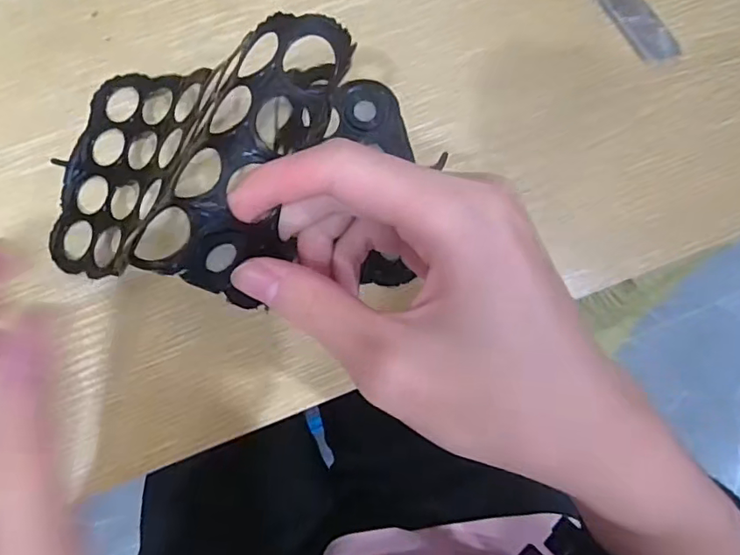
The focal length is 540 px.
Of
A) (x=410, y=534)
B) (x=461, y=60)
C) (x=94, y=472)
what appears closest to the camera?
(x=94, y=472)

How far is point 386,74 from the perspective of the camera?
265mm

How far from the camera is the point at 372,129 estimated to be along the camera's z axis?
26.0cm

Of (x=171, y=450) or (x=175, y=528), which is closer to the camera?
(x=171, y=450)

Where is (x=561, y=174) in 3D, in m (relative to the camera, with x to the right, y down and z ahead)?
(0.093, -0.051, 0.269)

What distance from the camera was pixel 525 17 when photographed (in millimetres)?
275

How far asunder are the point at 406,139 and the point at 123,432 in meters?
0.19

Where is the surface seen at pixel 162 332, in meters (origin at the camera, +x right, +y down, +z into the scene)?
(-0.095, 0.025, 0.241)

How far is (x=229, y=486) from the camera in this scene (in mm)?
421

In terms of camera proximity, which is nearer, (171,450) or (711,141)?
(171,450)

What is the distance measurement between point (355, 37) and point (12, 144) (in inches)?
6.91

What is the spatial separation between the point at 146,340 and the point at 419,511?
272mm

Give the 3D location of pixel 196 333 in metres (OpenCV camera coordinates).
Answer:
(-0.080, 0.026, 0.244)

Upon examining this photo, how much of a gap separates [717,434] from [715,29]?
3.096 feet

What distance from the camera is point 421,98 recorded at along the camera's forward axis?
266 mm

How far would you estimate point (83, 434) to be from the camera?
232mm

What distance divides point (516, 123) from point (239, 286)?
170 mm

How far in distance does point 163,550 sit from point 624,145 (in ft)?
1.31

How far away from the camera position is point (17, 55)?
248 millimetres

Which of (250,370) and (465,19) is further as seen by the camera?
(465,19)

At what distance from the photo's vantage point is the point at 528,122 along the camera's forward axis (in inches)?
10.65

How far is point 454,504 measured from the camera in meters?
0.41

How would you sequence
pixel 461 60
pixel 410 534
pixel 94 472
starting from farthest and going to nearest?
pixel 410 534
pixel 461 60
pixel 94 472
